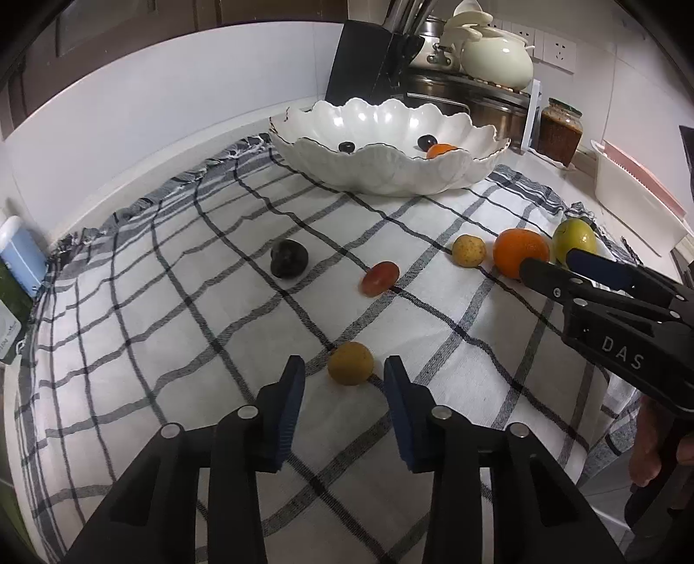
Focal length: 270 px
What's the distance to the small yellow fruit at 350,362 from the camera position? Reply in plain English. The depth of the small yellow fruit at 350,362 is 12.6 centimetres.
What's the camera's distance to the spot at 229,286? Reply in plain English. The distance between the camera and the spot at 229,286 comes out to 18.5 centimetres.
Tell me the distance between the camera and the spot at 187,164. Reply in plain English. From where the picture was taken, the spot at 187,164 is about 33.8 centimetres away.
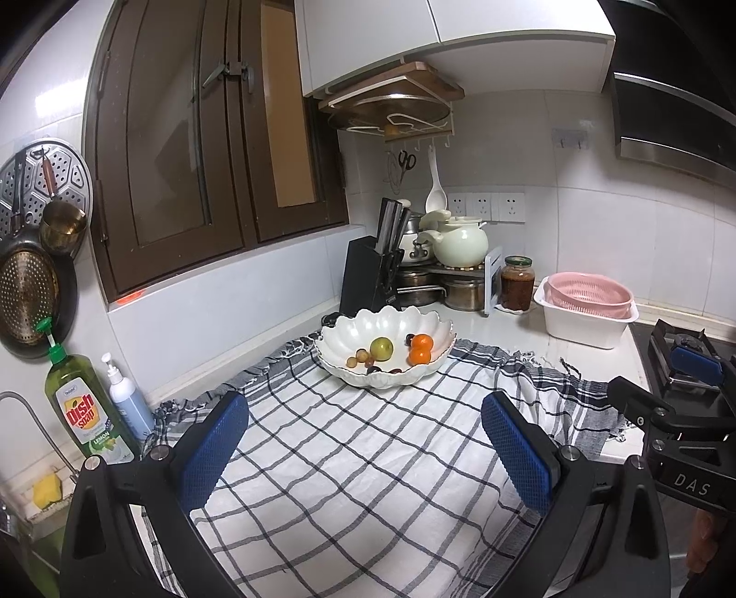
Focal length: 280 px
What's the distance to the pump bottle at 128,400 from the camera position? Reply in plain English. The depth of the pump bottle at 128,400 is 34.7 centimetres.
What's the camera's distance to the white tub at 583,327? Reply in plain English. The distance between the camera and the white tub at 583,327 comes out to 49.1 centimetres.
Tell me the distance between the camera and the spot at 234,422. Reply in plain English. From where the picture was taken, the spot at 234,422 is about 9.5 centimetres away.
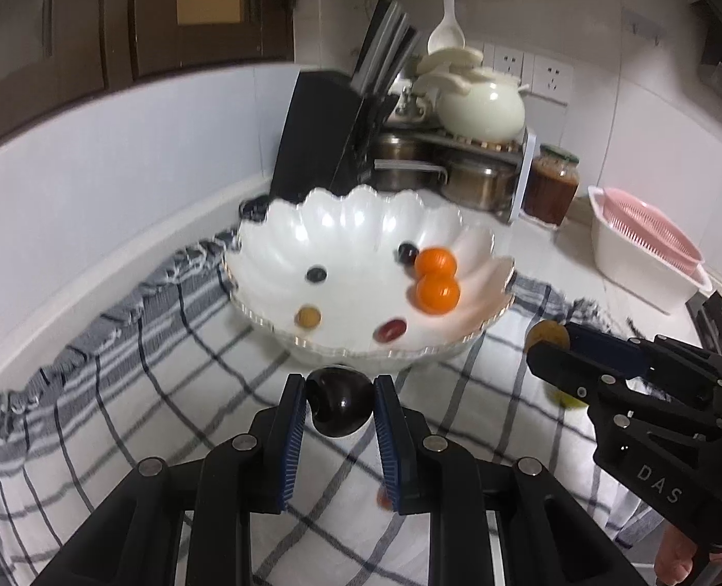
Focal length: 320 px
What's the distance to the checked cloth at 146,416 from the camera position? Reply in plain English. The depth of the checked cloth at 146,416 is 21.3 centimetres.
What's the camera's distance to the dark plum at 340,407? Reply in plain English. The distance between the camera and the dark plum at 340,407 comes out to 11.1 centimetres.
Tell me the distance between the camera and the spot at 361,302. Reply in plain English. From where the picture was taken, the spot at 361,302 is about 33.1 centimetres away.
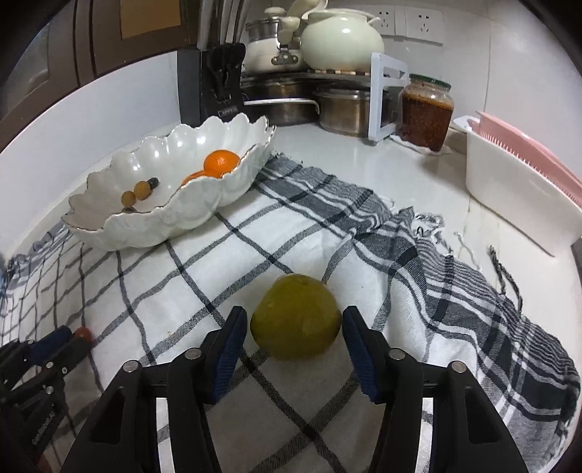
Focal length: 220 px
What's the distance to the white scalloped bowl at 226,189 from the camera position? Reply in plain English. The depth of the white scalloped bowl at 226,189 is 17.0 centimetres.
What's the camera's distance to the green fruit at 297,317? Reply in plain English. The distance between the camera and the green fruit at 297,317 comes out to 9.4 centimetres.
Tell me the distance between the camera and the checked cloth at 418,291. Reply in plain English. From where the picture was taken, the checked cloth at 418,291 is about 12.9 centimetres away.
